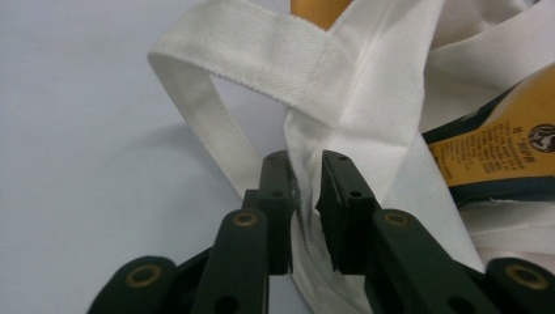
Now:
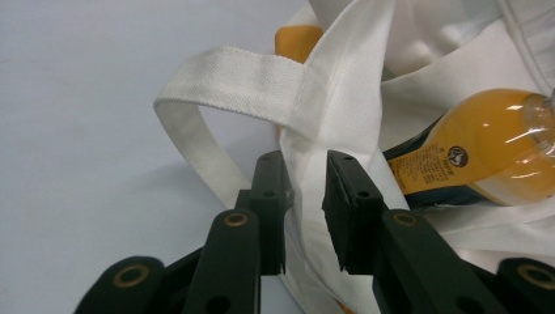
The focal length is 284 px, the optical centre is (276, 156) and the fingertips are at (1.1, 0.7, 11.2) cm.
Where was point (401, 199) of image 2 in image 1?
[443, 192]
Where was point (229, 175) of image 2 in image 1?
[242, 154]
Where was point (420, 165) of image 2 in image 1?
[479, 150]
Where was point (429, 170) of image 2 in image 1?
[494, 156]
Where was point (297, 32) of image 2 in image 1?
out of view
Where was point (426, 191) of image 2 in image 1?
[485, 182]
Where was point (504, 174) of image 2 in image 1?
out of view
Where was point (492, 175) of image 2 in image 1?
out of view
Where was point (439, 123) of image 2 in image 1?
[509, 97]
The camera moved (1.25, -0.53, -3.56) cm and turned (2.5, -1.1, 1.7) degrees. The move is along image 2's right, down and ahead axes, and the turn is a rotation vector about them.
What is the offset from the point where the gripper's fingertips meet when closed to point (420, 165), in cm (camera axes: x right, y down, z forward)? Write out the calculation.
Same point in image 1: (479, 150)
Lens distortion: small
Corrected for the turn = (479, 150) rotated by (-2.5, 1.1, -1.7) degrees = (487, 156)
Disparity in x = 487 − 420 = 67 px
Pixels from centre = 487 − 276 = 211 px
Depth = (focal length × move right − pixels from centre × move ahead) ÷ disparity = (284 × 1.25 − 211 × (-3.56)) ÷ 67 = (355 − (-751.16)) ÷ 67 = 1106.16 ÷ 67 = 16.5 cm
Right of the camera = (x − centre x) × depth ÷ focal length = (420 − 276) × 16.5 ÷ 284 = 8.4 cm
Down from the camera = (y − centre y) × depth ÷ focal length = (165 − 156) × 16.5 ÷ 284 = 0.5 cm
Offset = (right, down, depth) − fingertips = (8.4, 0.5, 16.5) − (1.1, 0.7, 11.2) = (7.3, -0.2, 5.3) cm
Between the fingers? no
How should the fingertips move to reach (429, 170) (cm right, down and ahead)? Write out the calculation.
Same point in image 1: (494, 156)
Lens distortion: small
Corrected for the turn = (494, 156) rotated by (-2.5, 1.1, -1.7) degrees = (503, 162)
Disparity in x = 503 − 429 = 74 px
Pixels from centre = 503 − 276 = 227 px
Depth = (focal length × move right − pixels from centre × move ahead) ÷ disparity = (284 × 1.25 − 227 × (-3.56)) ÷ 74 = (355 − (-808.12)) ÷ 74 = 1163.12 ÷ 74 = 15.7 cm
Right of the camera = (x − centre x) × depth ÷ focal length = (429 − 276) × 15.7 ÷ 284 = 8.5 cm
Down from the camera = (y − centre y) × depth ÷ focal length = (170 − 156) × 15.7 ÷ 284 = 0.8 cm
Offset = (right, down, depth) − fingertips = (8.5, 0.8, 15.7) − (1.1, 0.7, 11.2) = (7.4, 0.1, 4.5) cm
Between the fingers? no
